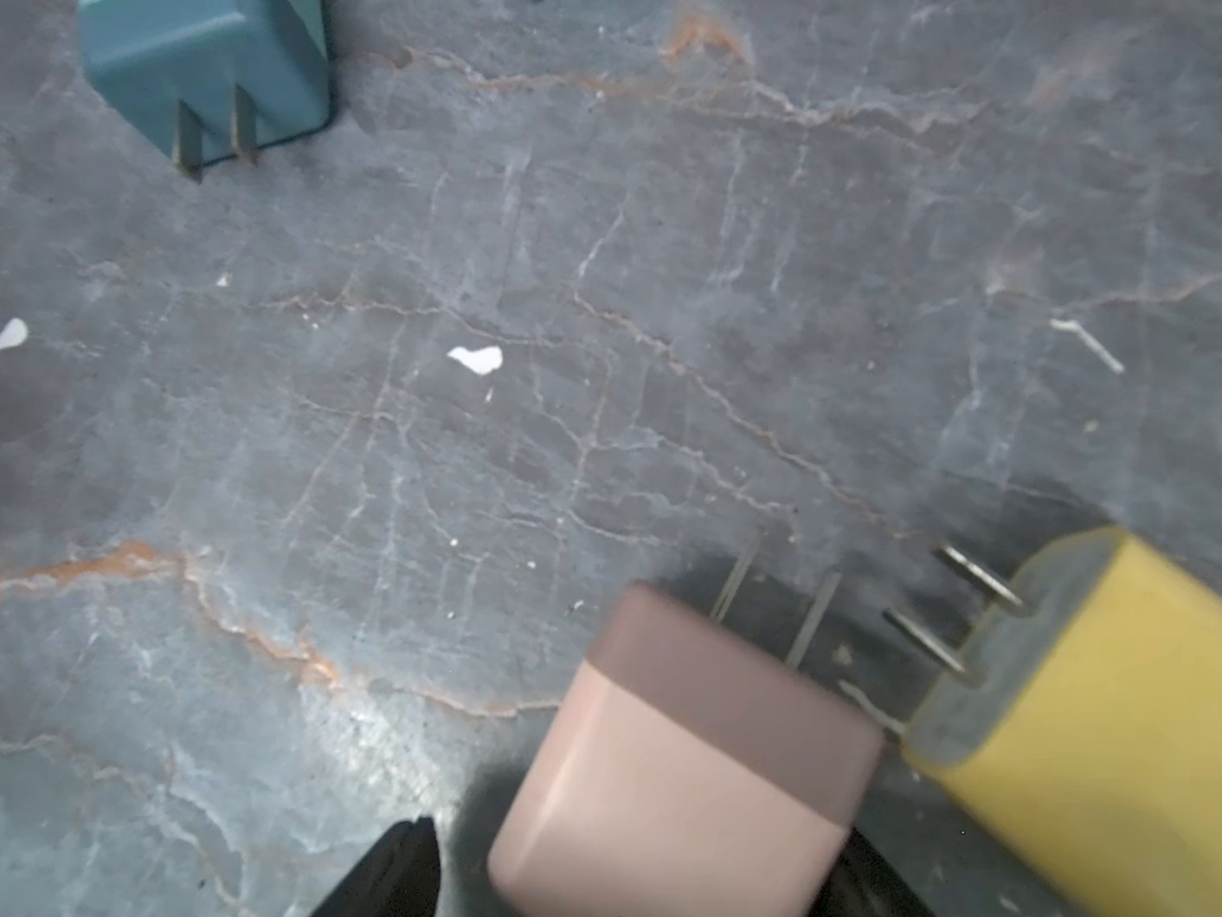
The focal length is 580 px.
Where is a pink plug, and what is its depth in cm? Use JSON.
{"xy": [685, 811], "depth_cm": 7.7}
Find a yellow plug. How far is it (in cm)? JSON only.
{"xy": [1181, 811], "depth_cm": 6.9}
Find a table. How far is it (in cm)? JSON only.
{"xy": [614, 316], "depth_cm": 11.9}
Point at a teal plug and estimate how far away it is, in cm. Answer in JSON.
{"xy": [210, 73], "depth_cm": 11.9}
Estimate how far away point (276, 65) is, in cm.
12.1
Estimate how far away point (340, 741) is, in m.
0.11
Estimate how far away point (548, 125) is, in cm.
12.9
